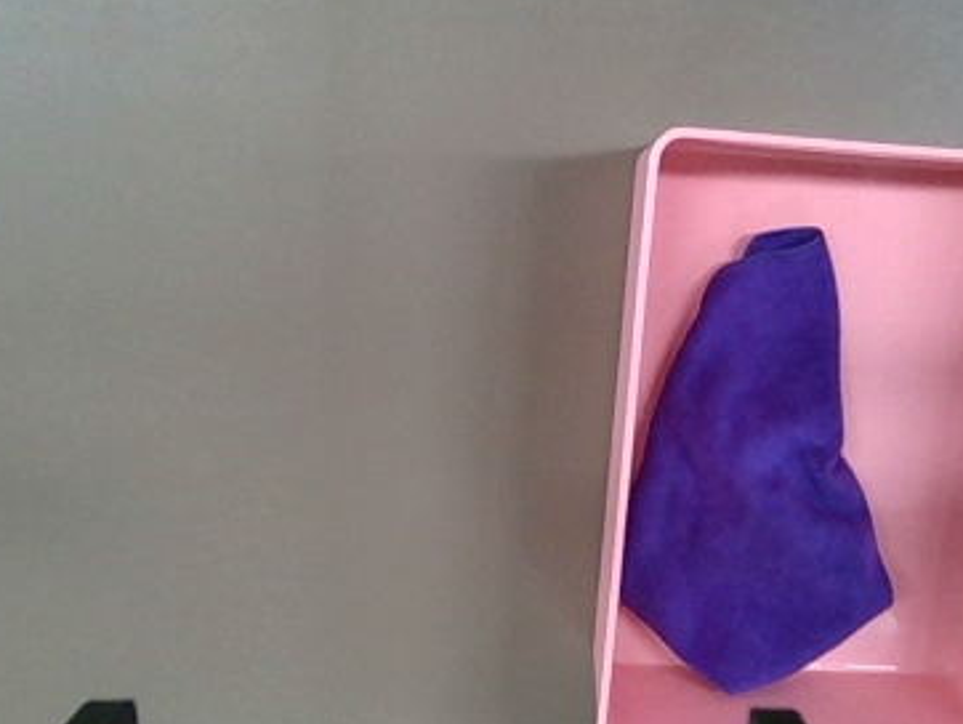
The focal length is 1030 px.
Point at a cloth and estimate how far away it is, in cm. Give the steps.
Location: (754, 485)
Endpoints: (702, 301), (773, 683)
Apparent span = √((773 - 702)² + (683 - 301)²) = 389 px
Physical span ≈ 22.2 cm
Depth = focal length · physical span / apparent span = 1030 · 22.2 / 389 = 58.8 cm
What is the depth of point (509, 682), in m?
0.612
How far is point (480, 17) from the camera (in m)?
0.528
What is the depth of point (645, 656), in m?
0.610
